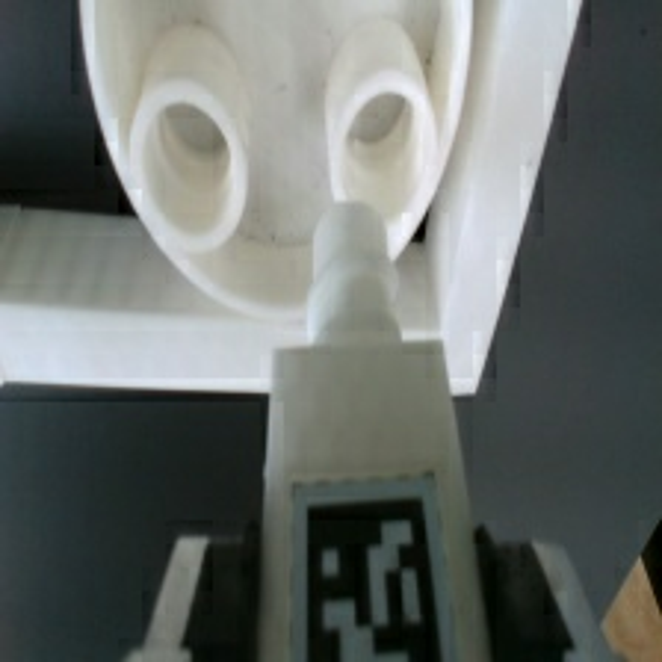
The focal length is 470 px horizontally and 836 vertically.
The spot at pixel column 367, row 119 or the spot at pixel column 601, row 350: which one is farther away from the camera? Reply in plain English. -> The spot at pixel column 601, row 350, I'd say.
Report the depth value at the spot at pixel column 385, row 211. Reply in plain English. -> About 15.8 centimeters from the camera.
What's the length of the vector from the spot at pixel column 208, row 506 to the spot at pixel column 226, row 172? Reply in plain English. -> Just about 12.3 centimeters.
Depth estimate for the spot at pixel column 601, row 421, please. Reply in plain English. -> 23.9 centimeters.
how far away is the spot at pixel column 208, row 506 from the camera in this shot
Reply in plain English. -> The depth is 24.4 centimeters.
How far away from the viewer does the spot at pixel column 226, row 172 sit? Reply in plain English. -> The spot at pixel column 226, row 172 sits about 15.6 centimeters away.
Please verify whether the lens is less than 9 centimeters from the spot at pixel column 48, row 258. Yes or no? -> no
